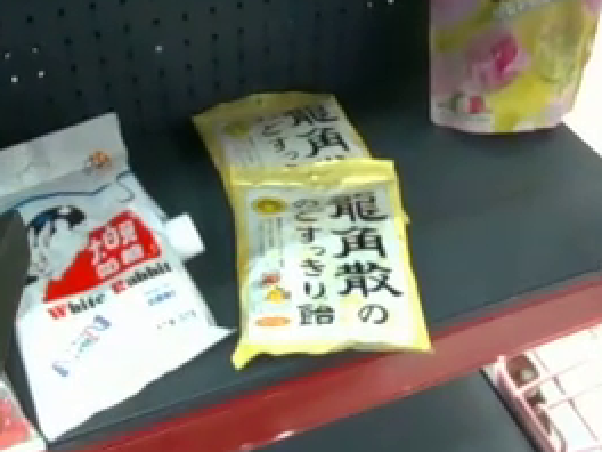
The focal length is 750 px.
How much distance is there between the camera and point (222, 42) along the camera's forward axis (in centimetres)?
65.5

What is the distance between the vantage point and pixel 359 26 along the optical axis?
27.57 inches

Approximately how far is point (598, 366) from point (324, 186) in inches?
25.87

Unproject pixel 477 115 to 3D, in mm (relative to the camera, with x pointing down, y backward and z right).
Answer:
(-97, -681, 156)

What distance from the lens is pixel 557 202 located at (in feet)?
2.091

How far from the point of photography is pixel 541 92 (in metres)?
0.677

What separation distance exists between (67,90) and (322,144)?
0.218 metres

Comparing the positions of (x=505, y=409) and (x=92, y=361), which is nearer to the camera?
(x=92, y=361)

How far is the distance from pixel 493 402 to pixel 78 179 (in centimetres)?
60.9

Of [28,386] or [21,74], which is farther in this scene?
[21,74]

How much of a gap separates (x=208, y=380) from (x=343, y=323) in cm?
9.7

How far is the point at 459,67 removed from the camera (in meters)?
0.669

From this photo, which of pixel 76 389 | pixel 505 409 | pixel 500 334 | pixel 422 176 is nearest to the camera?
pixel 76 389

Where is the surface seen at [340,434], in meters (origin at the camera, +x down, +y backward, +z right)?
(0.252, -0.889, 0.048)

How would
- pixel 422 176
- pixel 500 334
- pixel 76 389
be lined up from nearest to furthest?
pixel 76 389 < pixel 500 334 < pixel 422 176

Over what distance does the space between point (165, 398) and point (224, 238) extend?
0.146 metres

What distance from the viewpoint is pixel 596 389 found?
3.391ft

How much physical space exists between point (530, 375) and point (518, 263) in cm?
44.4

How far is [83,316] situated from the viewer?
48.6 cm

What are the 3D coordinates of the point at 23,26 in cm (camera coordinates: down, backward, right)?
(-15.2, -57.3, -21.2)

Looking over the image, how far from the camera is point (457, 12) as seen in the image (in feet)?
2.133

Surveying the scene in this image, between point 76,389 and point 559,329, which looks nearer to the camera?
point 76,389

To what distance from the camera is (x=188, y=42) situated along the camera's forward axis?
25.26 inches
